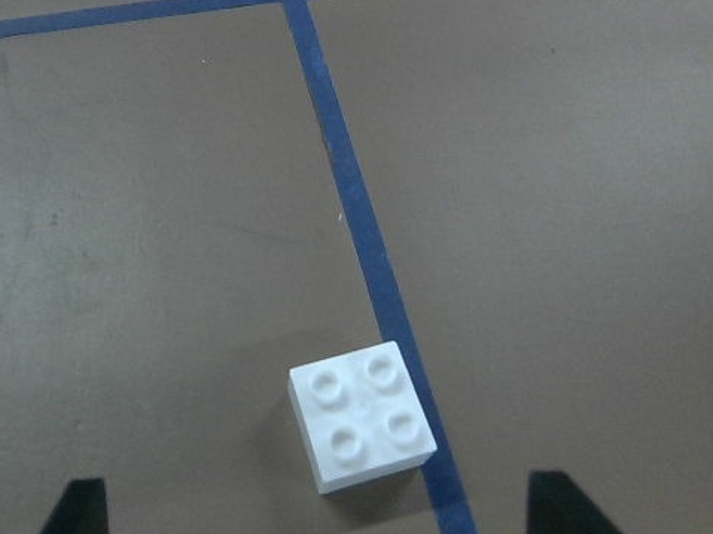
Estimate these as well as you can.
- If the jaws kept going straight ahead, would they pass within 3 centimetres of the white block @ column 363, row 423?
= Yes
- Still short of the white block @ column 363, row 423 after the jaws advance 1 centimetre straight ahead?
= Yes
